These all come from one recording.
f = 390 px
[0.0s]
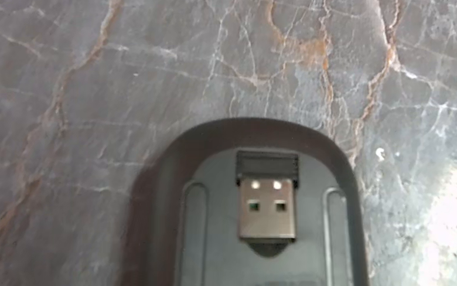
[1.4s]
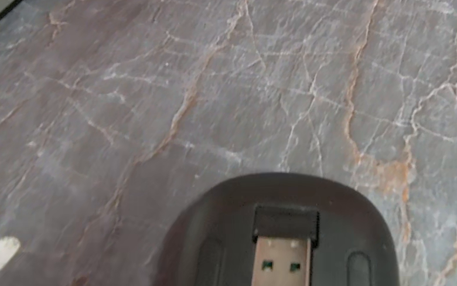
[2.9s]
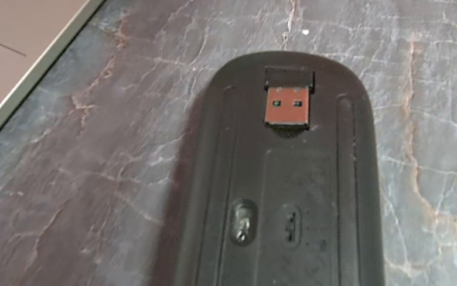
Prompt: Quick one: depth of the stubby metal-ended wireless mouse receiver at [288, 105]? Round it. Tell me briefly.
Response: 4 in from the camera.

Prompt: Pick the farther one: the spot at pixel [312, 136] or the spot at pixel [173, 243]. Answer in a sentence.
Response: That would be the spot at pixel [173, 243].

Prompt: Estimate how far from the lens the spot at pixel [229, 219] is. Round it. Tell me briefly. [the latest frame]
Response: 4 in, roughly.

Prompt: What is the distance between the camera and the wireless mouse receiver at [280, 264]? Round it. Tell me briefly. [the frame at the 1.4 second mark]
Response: Around 3 in.

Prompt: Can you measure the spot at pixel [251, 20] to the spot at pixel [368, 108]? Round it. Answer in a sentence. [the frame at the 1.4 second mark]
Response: They're about 2 in apart.

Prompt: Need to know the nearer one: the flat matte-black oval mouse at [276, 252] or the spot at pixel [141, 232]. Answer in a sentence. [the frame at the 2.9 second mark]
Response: The flat matte-black oval mouse at [276, 252] is closest.

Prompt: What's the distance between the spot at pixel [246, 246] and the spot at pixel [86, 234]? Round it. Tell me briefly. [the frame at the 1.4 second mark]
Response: roughly 2 in

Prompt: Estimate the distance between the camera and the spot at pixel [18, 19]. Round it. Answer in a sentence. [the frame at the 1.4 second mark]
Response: It's roughly 7 in from the lens.

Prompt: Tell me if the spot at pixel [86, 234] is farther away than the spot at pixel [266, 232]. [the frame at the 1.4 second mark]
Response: Yes

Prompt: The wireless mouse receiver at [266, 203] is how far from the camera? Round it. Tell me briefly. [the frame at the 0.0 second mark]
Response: Roughly 4 in.

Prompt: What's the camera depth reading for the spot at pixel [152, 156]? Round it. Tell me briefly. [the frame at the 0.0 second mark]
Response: Somewhere near 5 in.

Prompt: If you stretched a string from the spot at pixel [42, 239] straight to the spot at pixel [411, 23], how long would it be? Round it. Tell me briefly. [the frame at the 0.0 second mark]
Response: Just about 5 in.

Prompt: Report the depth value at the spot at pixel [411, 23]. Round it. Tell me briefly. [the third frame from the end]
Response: Around 5 in.

